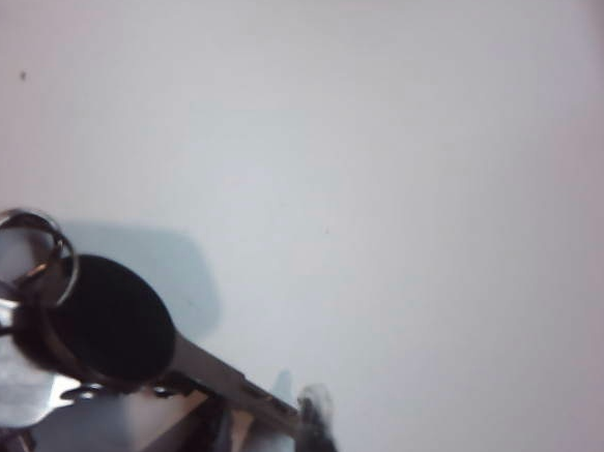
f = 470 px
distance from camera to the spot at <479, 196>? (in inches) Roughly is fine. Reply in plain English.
The spot at <479, 196> lies at roughly 7 inches from the camera.
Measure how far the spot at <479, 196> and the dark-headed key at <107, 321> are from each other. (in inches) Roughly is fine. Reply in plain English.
A string stretched from the spot at <479, 196> to the dark-headed key at <107, 321> would measure 5 inches.
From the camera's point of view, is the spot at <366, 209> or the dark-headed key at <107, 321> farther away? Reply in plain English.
For the dark-headed key at <107, 321> versus the spot at <366, 209>, the deeper object is the spot at <366, 209>.
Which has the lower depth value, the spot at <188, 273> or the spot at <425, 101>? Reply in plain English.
Between the spot at <425, 101> and the spot at <188, 273>, the nearer to the camera turns out to be the spot at <188, 273>.
